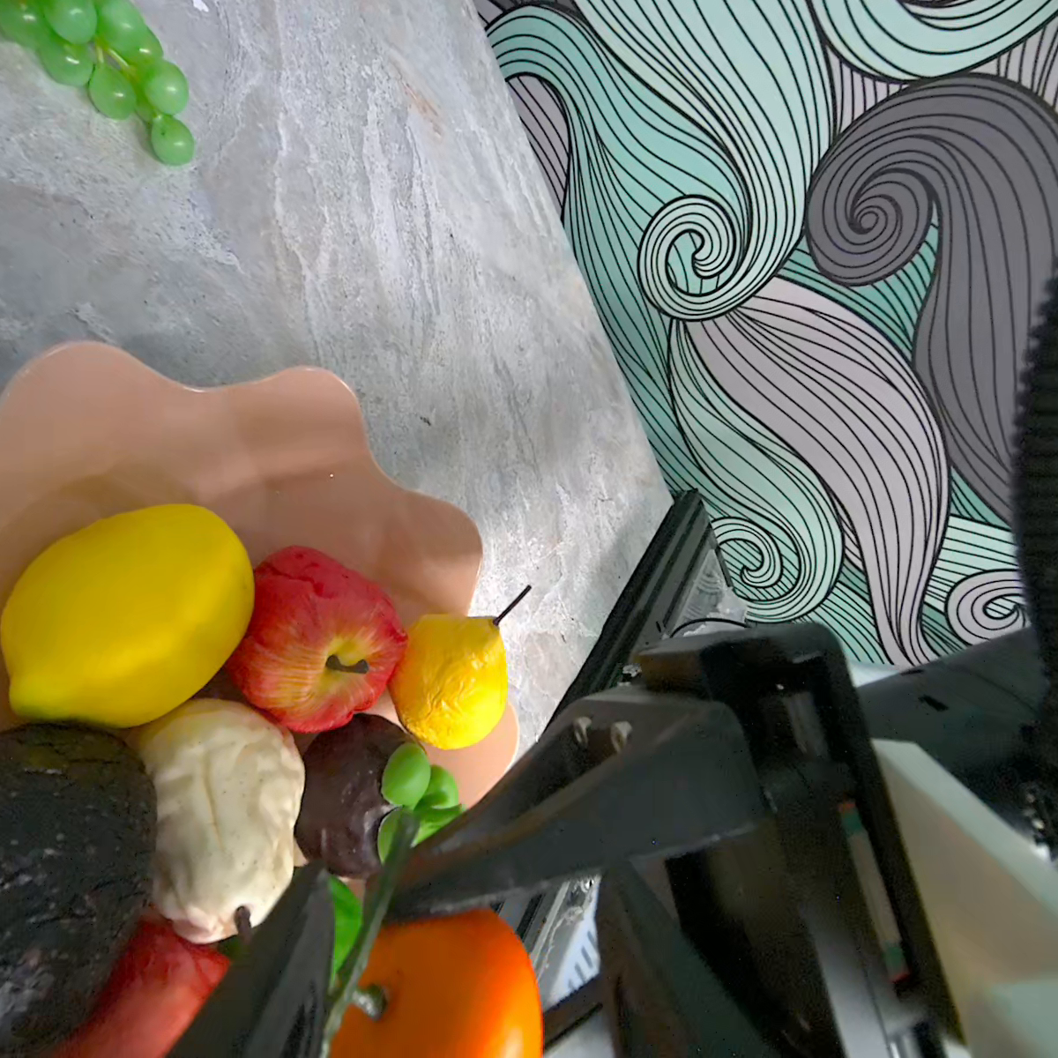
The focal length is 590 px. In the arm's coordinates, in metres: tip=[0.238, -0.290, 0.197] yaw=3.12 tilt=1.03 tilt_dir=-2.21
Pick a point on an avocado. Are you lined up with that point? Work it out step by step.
Avocado: pixel (14, 890)
Spot straight below the gripper: (173, 824)
Gap right in the image ~ -0.041 m
Gap up in the image ~ -0.008 m
Image right, in the arm's axes = (cos(yaw), sin(yaw)) = (cos(3.12), sin(3.12)) = (-1.000, 0.022)
Image up, in the arm's axes = (-sin(yaw), cos(yaw)) = (-0.022, -1.000)
Move = gap right * image right + gap up * image up = -0.041 * (-1.000, 0.022) + (-0.008) * (-0.022, -1.000) = (0.041, 0.007) m
Goal = tip + move = (0.238, -0.290) + (0.041, 0.007) = (0.279, -0.283) m
Distance to move = sqrt(0.041**2 + 0.007**2) = 0.042 m
Lined up (within 0.02 m)? 0.042 >= 0.02, so no
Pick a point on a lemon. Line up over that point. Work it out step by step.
Lemon: pixel (126, 614)
Spot straight below the gripper: (173, 824)
Gap right in the image ~ -0.023 m
Gap up in the image ~ 0.055 m
Image right, in the arm's axes = (cos(yaw), sin(yaw)) = (cos(3.12), sin(3.12)) = (-1.000, 0.022)
Image up, in the arm's axes = (-sin(yaw), cos(yaw)) = (-0.022, -1.000)
Move = gap right * image right + gap up * image up = -0.023 * (-1.000, 0.022) + 0.055 * (-0.022, -1.000) = (0.022, -0.056) m
Goal = tip + move = (0.238, -0.290) + (0.022, -0.056) = (0.260, -0.346) m
Distance to move = sqrt(0.022**2 + (-0.056)**2) = 0.060 m
Lined up before moving (within 0.02 m)? 0.060 >= 0.02, so no
